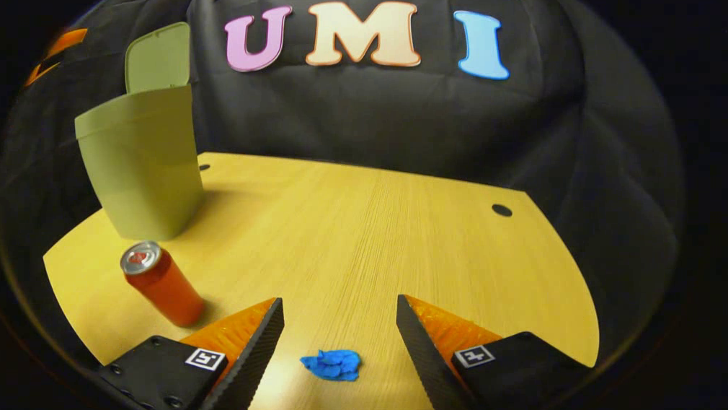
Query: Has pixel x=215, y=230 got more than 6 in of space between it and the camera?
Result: yes
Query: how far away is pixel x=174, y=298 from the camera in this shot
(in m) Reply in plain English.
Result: The camera is separated from pixel x=174, y=298 by 0.151 m.
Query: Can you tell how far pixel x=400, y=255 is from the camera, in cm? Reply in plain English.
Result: Pixel x=400, y=255 lies at roughly 31.6 cm from the camera.
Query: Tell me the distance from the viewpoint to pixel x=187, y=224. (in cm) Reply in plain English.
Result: Measured from the camera, pixel x=187, y=224 is 33.3 cm away.
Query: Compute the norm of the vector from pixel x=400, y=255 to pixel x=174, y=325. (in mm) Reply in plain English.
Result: Straight-line distance, pixel x=400, y=255 to pixel x=174, y=325: 311 mm.
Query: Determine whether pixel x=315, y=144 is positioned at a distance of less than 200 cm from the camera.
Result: yes
